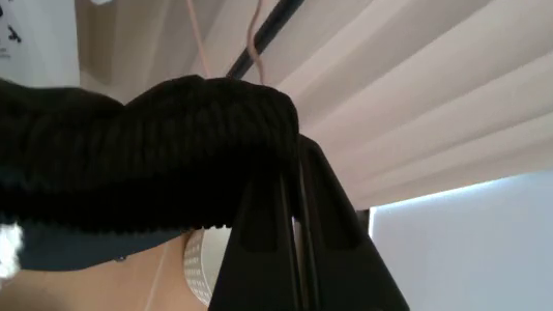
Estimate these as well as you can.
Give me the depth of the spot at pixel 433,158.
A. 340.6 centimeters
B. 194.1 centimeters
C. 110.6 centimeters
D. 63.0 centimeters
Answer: C.
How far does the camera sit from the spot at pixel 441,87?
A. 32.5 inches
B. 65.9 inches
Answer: A.
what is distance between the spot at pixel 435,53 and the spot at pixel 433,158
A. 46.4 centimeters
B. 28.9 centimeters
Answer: A.
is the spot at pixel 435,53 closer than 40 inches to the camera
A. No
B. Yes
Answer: B.
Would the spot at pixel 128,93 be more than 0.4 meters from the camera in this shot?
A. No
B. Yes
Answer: B.
